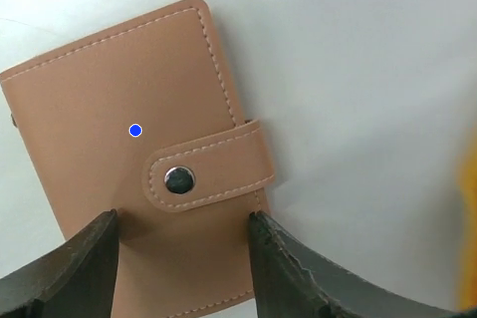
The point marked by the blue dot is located 0.03 meters from the end effector's fingertips.
